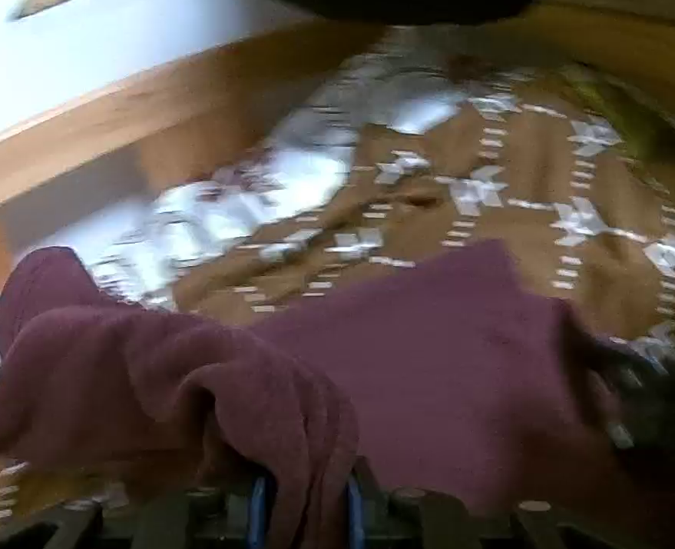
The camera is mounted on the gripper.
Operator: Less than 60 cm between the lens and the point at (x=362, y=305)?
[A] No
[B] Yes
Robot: [B]
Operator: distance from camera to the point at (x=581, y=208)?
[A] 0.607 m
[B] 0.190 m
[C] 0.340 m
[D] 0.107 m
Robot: [C]
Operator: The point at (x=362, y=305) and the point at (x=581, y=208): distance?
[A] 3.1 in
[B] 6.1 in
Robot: [B]
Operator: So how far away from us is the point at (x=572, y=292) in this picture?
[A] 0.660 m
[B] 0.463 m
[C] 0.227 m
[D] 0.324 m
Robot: [D]
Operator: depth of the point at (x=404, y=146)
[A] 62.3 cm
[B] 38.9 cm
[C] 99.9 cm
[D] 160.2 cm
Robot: [B]
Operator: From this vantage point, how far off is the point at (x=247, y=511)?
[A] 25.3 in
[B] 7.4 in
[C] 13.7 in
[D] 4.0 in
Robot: [D]
